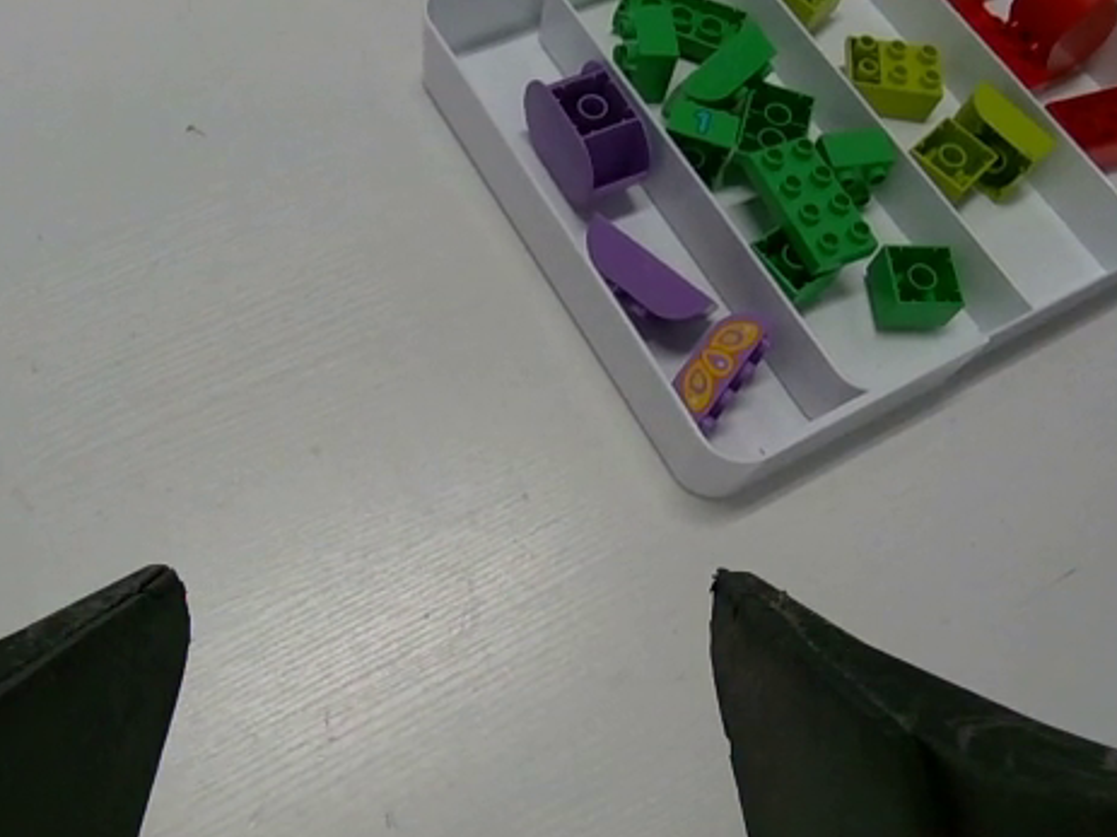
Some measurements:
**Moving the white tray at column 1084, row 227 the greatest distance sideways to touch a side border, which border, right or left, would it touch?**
left

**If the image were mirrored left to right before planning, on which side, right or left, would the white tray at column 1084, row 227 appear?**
left

